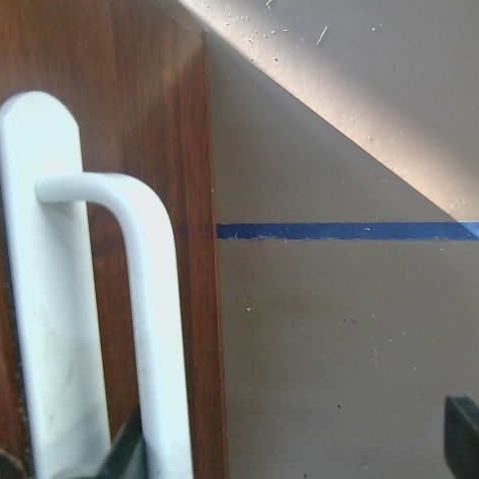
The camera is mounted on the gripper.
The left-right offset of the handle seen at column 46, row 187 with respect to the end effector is 2.7 inches left.
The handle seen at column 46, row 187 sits 4.7 inches from the camera.
